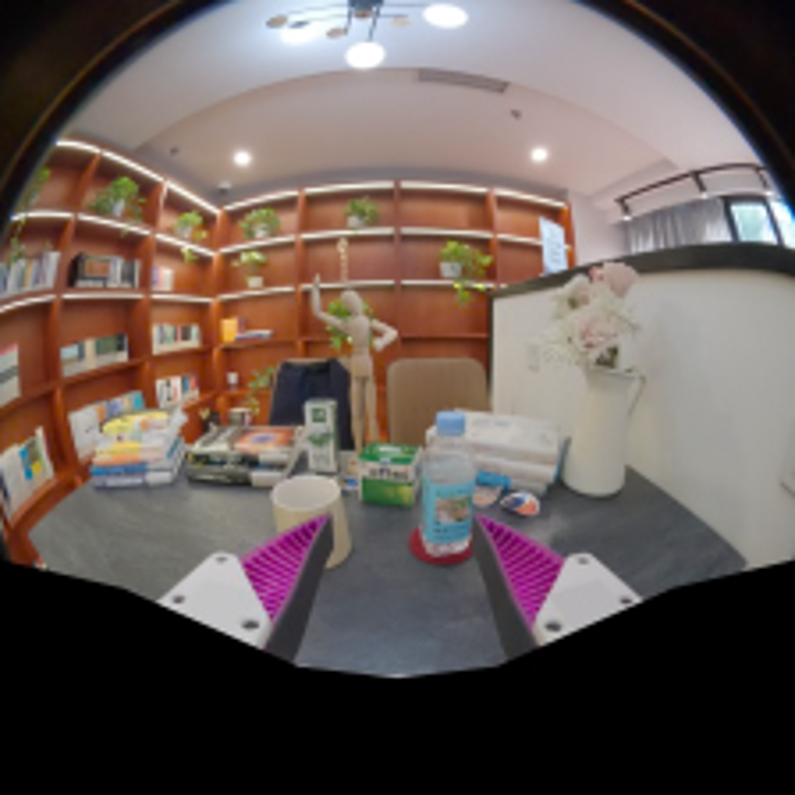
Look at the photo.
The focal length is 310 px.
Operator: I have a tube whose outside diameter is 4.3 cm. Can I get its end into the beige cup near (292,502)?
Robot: Yes
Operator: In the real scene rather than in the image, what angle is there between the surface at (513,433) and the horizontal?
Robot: 3 deg
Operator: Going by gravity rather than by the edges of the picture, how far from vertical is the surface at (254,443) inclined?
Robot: 88 deg
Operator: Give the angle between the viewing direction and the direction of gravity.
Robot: 76 deg
